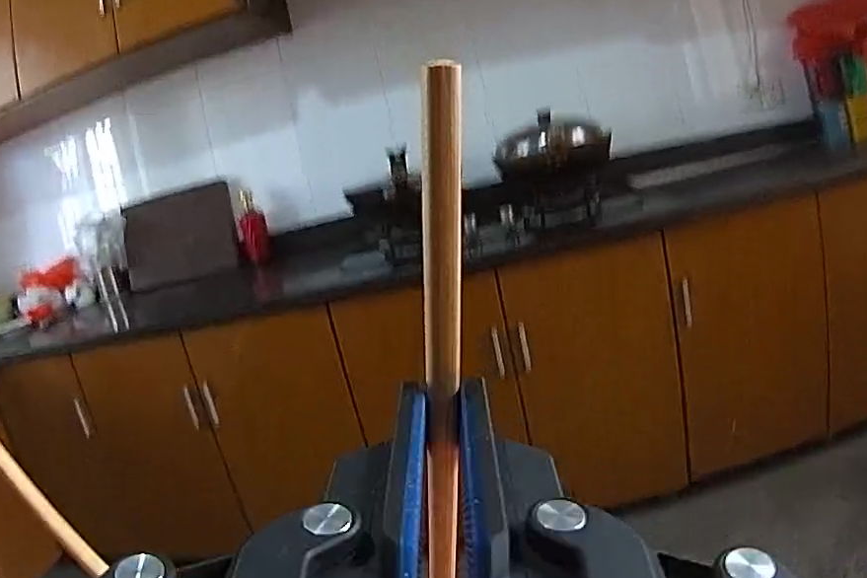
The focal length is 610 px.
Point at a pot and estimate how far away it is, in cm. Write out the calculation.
Position in the image: (561, 146)
Opposite edges: (497, 148), (610, 134)
Apparent size = sqrt((610 - 497)^2 + (148 - 134)^2) = 114 px
Real size: about 29.1 cm
Depth = focal length * real size / apparent size = 610 * 29.1 / 114 = 155.7 cm
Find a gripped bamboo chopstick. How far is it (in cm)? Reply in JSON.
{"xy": [446, 493], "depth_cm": 11.5}
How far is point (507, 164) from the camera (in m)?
1.512
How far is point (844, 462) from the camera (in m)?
1.281
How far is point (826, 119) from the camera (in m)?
1.599
